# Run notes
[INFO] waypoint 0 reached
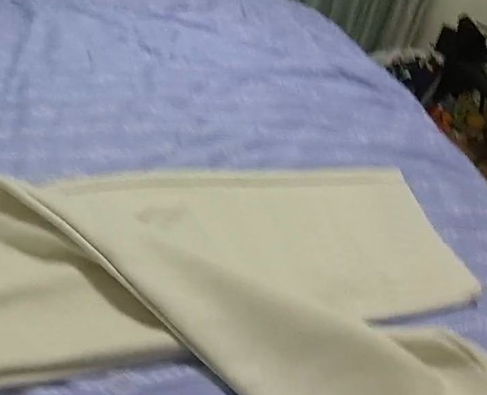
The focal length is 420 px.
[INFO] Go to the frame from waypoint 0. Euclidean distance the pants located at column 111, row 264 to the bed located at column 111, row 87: 381 millimeters
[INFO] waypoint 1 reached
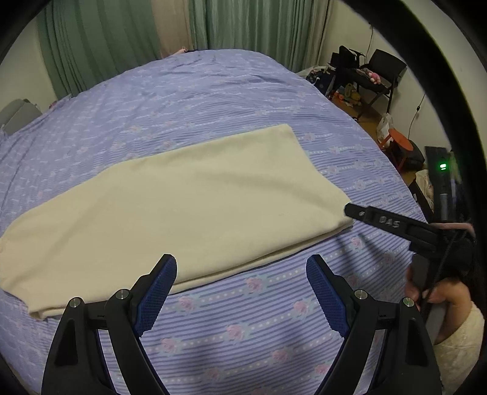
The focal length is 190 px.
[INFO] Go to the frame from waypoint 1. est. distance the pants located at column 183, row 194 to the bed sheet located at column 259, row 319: 217 millimeters
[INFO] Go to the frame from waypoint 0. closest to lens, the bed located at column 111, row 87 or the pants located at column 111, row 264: the pants
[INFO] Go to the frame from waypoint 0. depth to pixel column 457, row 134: 2255 millimeters
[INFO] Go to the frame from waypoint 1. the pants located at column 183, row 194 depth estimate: 292 millimeters
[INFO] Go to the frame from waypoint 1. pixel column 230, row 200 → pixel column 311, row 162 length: 182 millimeters
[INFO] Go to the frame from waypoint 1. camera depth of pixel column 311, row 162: 346 millimeters
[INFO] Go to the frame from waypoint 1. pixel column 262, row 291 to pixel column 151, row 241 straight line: 170 millimeters
